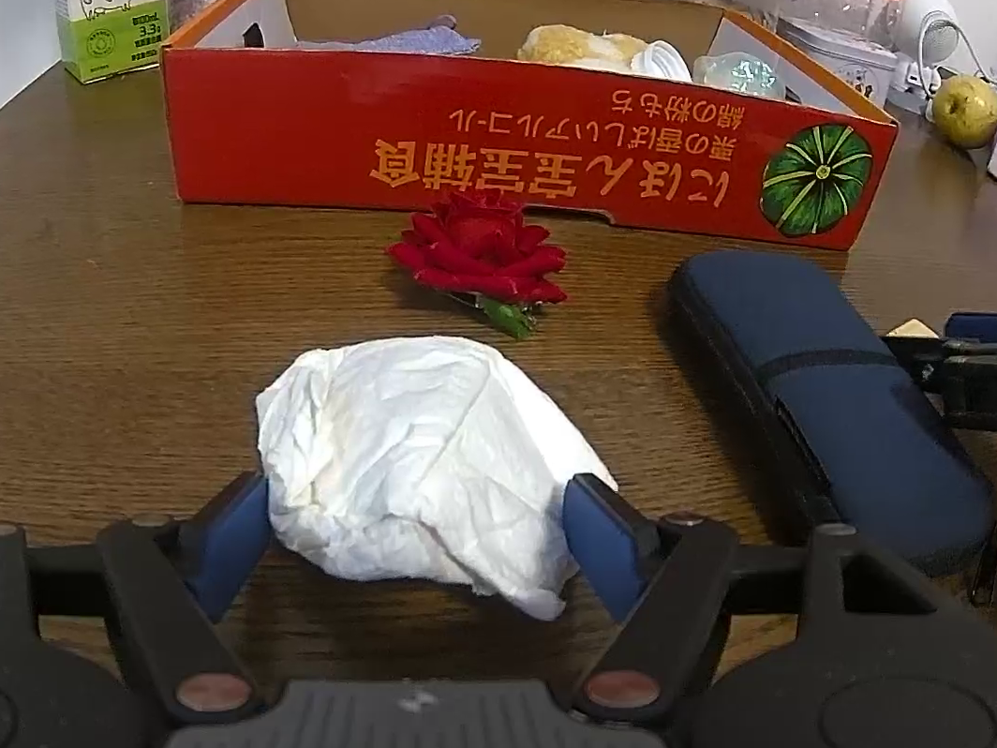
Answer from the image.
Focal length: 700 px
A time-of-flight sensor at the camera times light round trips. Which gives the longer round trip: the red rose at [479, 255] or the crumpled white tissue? the red rose
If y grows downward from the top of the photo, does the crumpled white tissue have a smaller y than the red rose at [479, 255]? no
